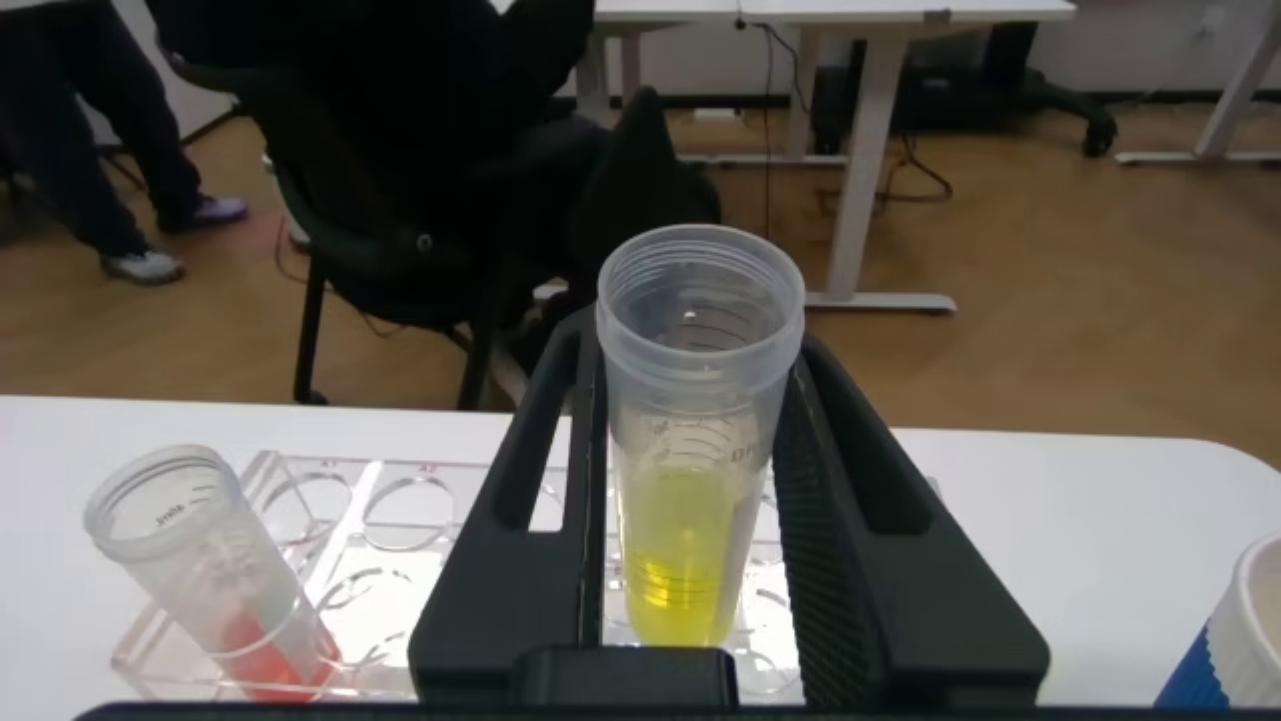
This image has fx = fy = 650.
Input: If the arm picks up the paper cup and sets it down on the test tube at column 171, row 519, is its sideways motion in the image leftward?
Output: yes
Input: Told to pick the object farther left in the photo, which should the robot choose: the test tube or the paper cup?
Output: the test tube
